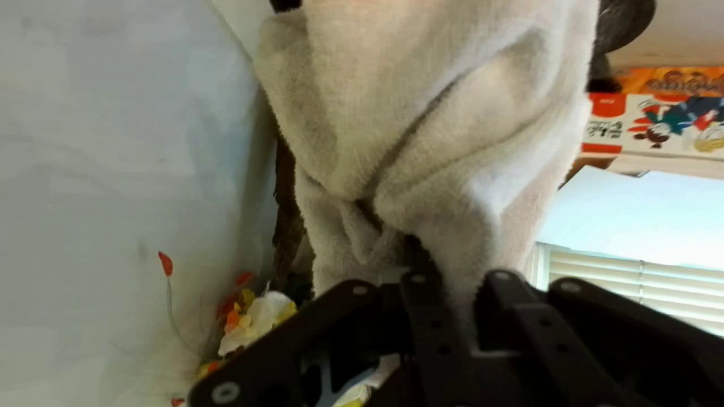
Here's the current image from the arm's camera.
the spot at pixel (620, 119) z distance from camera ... 0.333 m
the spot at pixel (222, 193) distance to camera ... 0.492 m
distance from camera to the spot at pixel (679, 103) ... 0.324 m
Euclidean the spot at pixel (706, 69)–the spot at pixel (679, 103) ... 0.140 m
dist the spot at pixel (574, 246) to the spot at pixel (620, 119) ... 0.275 m
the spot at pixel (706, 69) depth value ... 0.411 m
